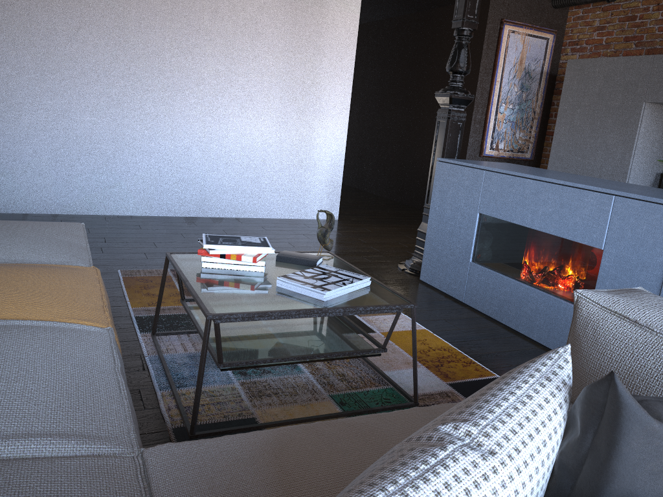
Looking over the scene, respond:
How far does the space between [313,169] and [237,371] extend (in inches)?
143

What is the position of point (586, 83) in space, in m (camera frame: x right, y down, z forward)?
(2.41, -1.60, 5.44)

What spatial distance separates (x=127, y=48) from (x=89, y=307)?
3580mm

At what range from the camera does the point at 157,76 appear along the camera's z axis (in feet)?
16.0

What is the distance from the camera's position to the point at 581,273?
272cm

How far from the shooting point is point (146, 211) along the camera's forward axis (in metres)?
5.11

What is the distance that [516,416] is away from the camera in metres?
0.67

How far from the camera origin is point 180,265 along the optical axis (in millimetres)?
2243

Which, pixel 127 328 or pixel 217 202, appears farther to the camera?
pixel 217 202

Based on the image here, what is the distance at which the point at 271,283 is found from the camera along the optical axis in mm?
2126

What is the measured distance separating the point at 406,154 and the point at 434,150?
3.51 m

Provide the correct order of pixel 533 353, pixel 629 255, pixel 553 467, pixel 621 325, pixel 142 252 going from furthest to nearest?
pixel 142 252, pixel 533 353, pixel 629 255, pixel 621 325, pixel 553 467

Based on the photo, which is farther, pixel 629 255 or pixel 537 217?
pixel 537 217

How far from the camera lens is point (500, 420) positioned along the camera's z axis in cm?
65

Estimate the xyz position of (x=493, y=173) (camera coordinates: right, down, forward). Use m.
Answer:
(0.91, -0.45, 3.24)

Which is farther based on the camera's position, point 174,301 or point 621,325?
point 174,301

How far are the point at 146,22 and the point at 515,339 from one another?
12.6 ft

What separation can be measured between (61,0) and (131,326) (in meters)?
3.14

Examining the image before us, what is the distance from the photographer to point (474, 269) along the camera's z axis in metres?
3.39

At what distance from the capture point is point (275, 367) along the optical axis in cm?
236

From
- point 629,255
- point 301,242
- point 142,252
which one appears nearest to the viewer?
point 629,255

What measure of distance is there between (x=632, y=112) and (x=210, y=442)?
5.05 metres

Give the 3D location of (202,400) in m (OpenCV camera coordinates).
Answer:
(-0.46, 0.52, 2.03)
